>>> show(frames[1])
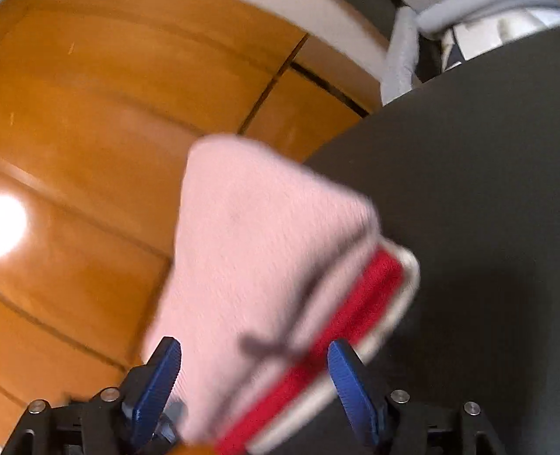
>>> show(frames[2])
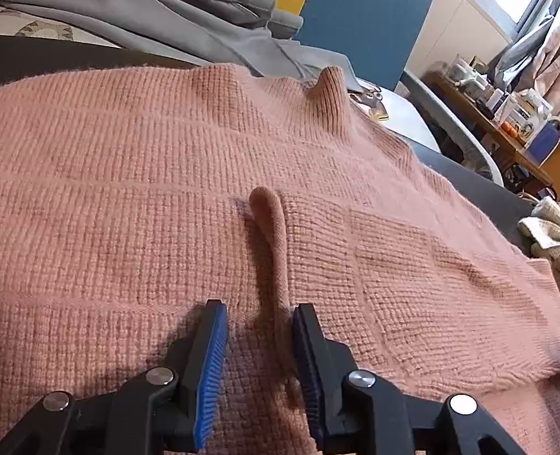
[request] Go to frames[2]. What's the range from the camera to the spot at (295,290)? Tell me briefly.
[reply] Estimated at 142mm.
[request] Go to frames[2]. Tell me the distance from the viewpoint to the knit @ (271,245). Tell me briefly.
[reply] That's 153mm.
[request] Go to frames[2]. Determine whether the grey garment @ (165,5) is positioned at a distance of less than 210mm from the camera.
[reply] No
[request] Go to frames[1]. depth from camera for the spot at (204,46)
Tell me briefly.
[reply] 844mm, roughly.
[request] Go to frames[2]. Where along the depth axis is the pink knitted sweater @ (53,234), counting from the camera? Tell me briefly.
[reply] Somewhere near 111mm.
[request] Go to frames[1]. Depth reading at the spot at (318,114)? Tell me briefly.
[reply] It's roughly 999mm from the lens.
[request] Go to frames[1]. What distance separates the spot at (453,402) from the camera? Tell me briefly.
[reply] It's 113mm away.
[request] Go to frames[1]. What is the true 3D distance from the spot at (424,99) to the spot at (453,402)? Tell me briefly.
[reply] It's about 366mm.
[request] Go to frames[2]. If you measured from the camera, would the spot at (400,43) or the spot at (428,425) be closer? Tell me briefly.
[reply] Closer: the spot at (428,425)
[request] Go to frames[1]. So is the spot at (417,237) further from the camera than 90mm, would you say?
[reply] Yes
